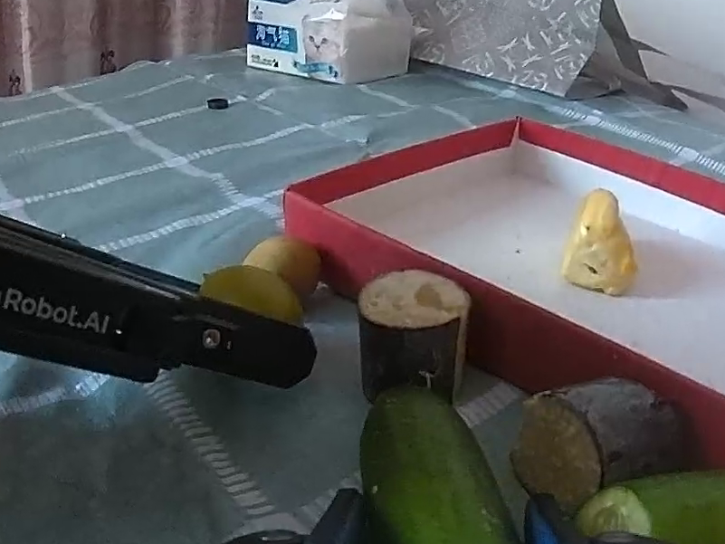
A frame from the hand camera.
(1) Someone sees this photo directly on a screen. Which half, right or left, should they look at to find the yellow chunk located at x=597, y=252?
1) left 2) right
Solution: 2)
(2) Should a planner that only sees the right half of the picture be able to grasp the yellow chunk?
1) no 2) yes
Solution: 2)
